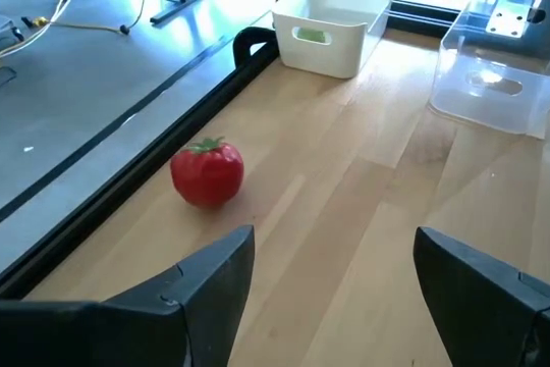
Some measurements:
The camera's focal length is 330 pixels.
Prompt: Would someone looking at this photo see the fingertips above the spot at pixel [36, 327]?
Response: Yes

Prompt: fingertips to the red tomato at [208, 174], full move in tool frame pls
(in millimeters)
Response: Left 90 mm / down 36 mm / forward 185 mm

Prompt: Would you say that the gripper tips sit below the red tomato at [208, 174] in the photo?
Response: Yes

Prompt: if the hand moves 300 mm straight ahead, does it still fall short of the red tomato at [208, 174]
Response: No

